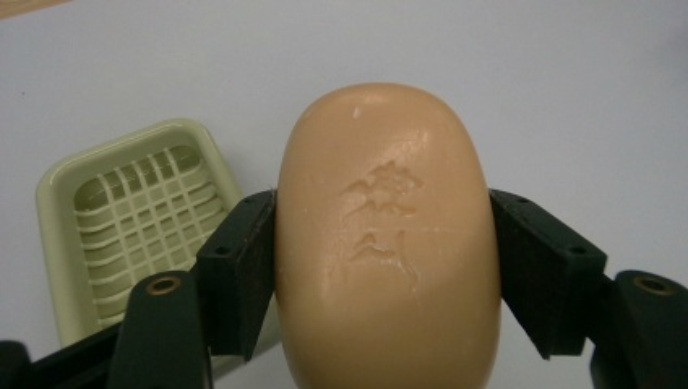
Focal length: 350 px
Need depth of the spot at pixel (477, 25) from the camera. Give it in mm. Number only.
286
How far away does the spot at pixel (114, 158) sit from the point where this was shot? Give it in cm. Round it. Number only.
18
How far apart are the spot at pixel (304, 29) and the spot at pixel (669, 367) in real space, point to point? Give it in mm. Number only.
285
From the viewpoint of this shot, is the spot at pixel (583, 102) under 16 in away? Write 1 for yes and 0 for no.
1
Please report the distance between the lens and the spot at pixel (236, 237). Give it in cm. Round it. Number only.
7
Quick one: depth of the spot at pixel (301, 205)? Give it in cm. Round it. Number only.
8
